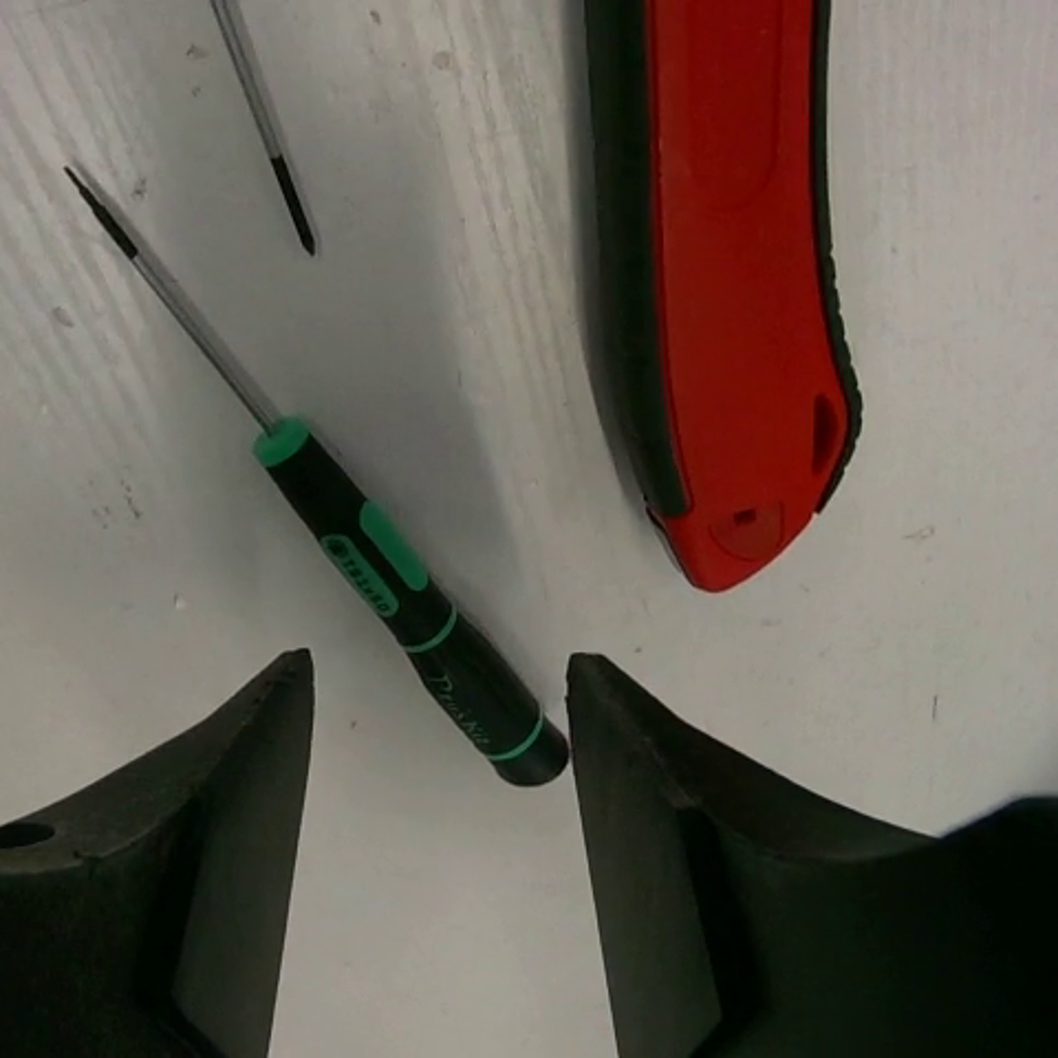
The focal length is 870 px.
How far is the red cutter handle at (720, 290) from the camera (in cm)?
13.0
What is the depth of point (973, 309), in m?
0.16
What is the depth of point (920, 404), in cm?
17.2
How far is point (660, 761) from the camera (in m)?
0.09
